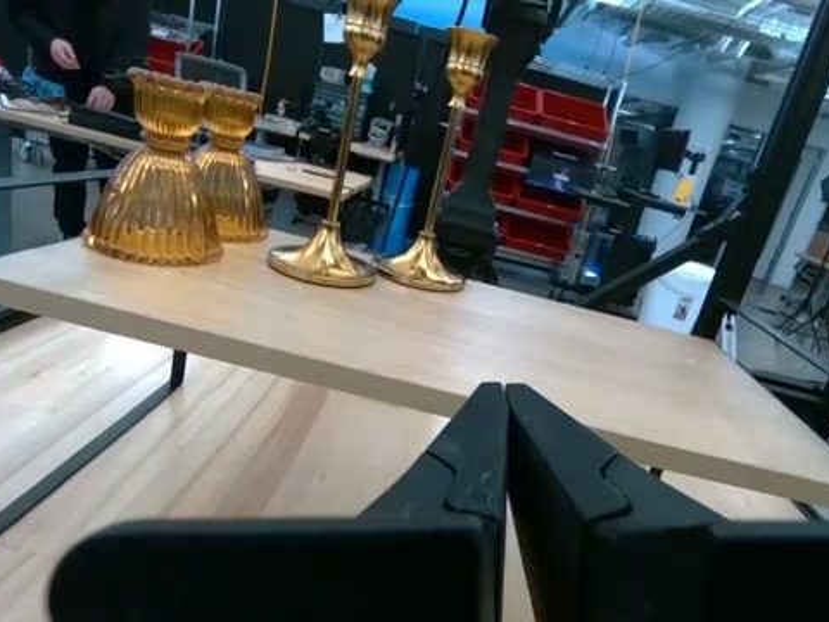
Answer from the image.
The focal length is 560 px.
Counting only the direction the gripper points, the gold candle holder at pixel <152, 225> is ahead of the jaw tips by 18.9 cm.
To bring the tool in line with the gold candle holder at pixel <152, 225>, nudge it left.
